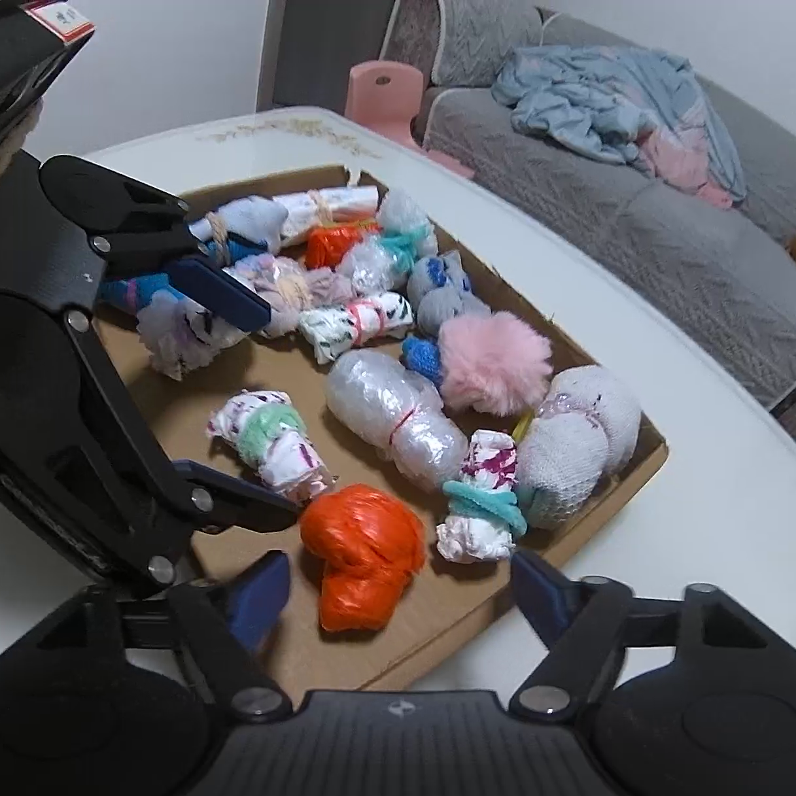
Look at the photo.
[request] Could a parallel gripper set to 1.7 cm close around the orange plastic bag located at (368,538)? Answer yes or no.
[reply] No.
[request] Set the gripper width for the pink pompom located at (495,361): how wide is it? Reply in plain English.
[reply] The width across the pink pompom located at (495,361) works out to 5.1 cm.
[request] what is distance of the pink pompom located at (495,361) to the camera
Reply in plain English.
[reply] From the lens, the pink pompom located at (495,361) is about 22.0 cm away.
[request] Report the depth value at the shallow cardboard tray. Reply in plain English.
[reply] In camera coordinates, the shallow cardboard tray has a depth of 19.9 cm.
